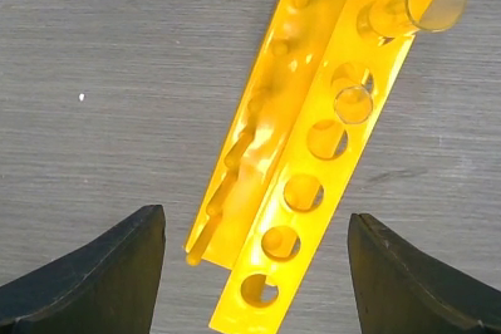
The forward distance from the fingertips along the approach axis to the yellow holed tube rack seen at 349,16 is 0.130 meters.
To center on the yellow holed tube rack seen at 349,16, the arm must translate right.
